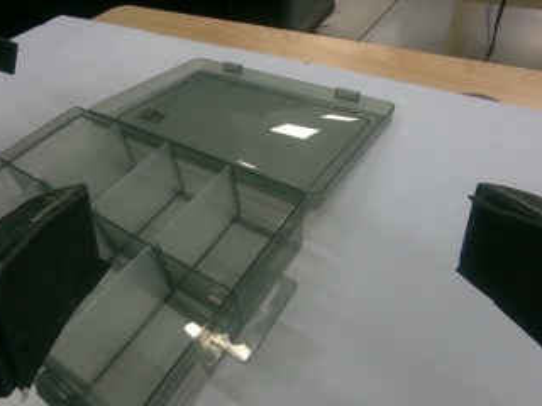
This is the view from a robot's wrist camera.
Operator: How far does the camera sit from the point at (427,48)? In centimetres, please. A rough figure will do.
Robot: Around 178 cm.
Operator: What's the camera's distance to the point at (44,220)? In centimetres, please. A rough figure will do.
Robot: The depth is 7 cm.
Operator: Checking: how far is the point at (366,24) from my camera right now? In centimetres, please. A rough figure will do.
Robot: It's 201 cm away.
Operator: Find out if the point at (314,136) is farther than 52 cm from the camera
Answer yes or no.
Robot: No
Operator: Depth check: which is nearer the camera, the point at (144,354) or the point at (358,34)?
Robot: Should be the point at (144,354).
